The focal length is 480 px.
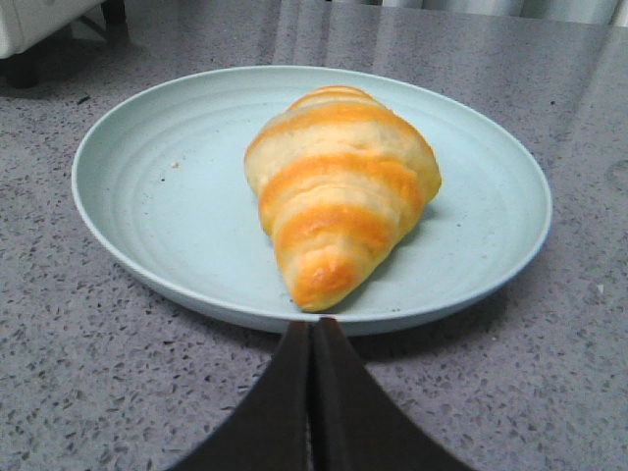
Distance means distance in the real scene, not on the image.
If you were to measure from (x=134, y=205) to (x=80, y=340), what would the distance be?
6.9cm

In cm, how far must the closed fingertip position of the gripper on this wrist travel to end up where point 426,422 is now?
5.1

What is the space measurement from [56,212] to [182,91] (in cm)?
9.4

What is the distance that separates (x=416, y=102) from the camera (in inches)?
10.91

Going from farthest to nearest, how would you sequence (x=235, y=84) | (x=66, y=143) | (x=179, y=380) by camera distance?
(x=235, y=84), (x=66, y=143), (x=179, y=380)

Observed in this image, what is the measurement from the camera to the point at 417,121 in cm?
27.4

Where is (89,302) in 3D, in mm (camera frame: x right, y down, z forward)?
(-81, 27, 172)

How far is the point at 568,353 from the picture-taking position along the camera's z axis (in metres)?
0.170

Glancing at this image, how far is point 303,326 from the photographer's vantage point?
0.357 ft

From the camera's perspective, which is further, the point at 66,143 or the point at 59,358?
the point at 66,143

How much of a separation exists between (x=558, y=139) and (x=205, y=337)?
9.79 inches

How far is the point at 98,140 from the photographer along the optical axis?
0.217 m

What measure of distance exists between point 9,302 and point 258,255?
8.9 cm

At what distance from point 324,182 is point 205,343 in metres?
0.071

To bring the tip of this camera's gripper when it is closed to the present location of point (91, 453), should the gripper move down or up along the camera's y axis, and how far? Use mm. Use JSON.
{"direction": "down", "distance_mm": 30}

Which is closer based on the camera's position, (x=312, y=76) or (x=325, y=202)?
(x=325, y=202)

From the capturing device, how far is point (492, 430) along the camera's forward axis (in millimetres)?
146

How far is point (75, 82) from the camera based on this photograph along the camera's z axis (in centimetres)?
31.4

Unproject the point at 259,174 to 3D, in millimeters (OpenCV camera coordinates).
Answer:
(-24, -21, 197)

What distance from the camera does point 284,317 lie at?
14.4 cm

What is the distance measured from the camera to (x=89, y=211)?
185 mm

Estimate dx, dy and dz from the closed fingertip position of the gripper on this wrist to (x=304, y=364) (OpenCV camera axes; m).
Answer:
(-0.003, -0.006, -0.027)

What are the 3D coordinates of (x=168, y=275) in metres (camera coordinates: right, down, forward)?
(-0.056, 0.019, 0.182)

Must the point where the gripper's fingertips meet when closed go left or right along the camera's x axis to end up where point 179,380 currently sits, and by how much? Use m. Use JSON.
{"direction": "left", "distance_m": 0.044}

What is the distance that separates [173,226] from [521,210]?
0.494 feet

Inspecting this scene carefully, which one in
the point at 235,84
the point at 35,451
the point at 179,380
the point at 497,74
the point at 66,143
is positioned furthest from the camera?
the point at 497,74

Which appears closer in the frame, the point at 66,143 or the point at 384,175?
the point at 384,175
